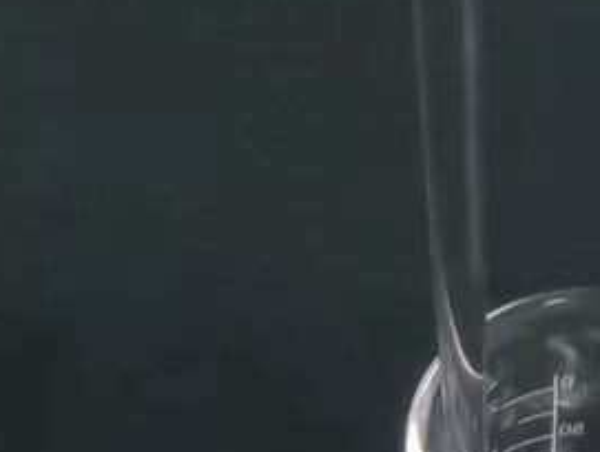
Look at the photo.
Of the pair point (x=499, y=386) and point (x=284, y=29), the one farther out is point (x=284, y=29).
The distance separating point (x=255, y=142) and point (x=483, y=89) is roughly 7.4 centimetres.
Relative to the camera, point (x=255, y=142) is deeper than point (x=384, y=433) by 7.5 centimetres.
